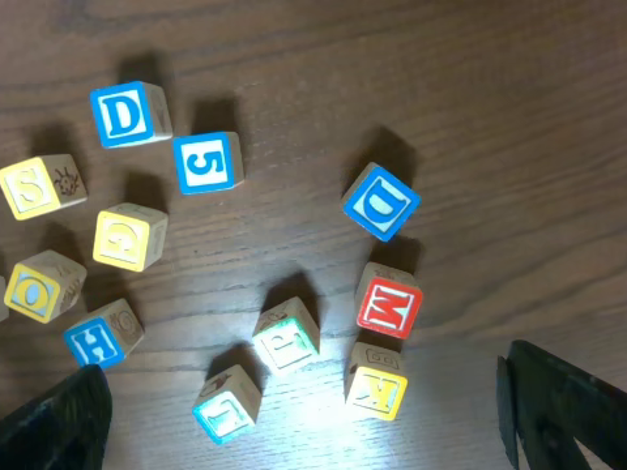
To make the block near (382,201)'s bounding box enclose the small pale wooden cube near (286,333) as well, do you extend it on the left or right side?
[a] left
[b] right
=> [a]
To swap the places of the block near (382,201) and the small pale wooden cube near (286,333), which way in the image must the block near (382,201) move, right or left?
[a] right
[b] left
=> [b]
